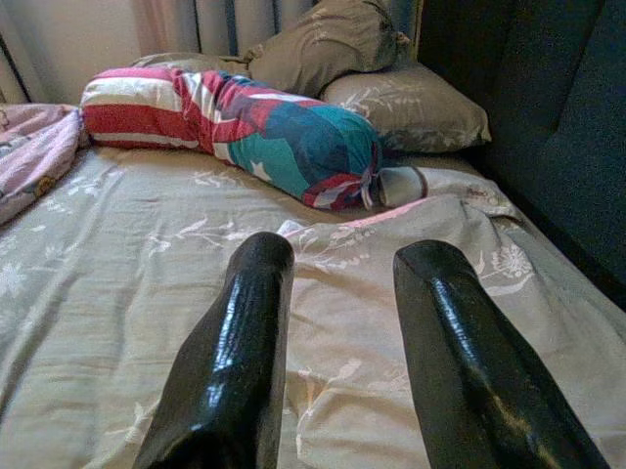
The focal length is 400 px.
1. what's the real distance point (86, 223) to point (336, 157)
In millimetres, please. Number only.
497
2. What is the distance between the camera and point (86, 223), in millimetres? Number only.
753
3. depth of point (572, 249)
In millimetres, please. Number only.
709
